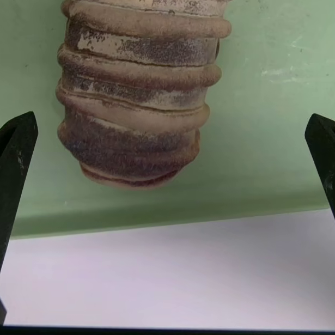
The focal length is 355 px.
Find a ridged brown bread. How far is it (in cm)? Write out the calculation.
Location: (139, 73)
Opposite edges: (57, 54), (219, 67)
Size in pixels = sqrt((219 - 57)^2 + (67 - 54)^2) = 163 px
Real size: about 6.6 cm
Distance from the camera = focal length * real size / size in pixels = 355 * 6.6 / 163 = 14.4 cm
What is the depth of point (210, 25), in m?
0.127
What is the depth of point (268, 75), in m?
0.174
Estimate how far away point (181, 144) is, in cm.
15.5
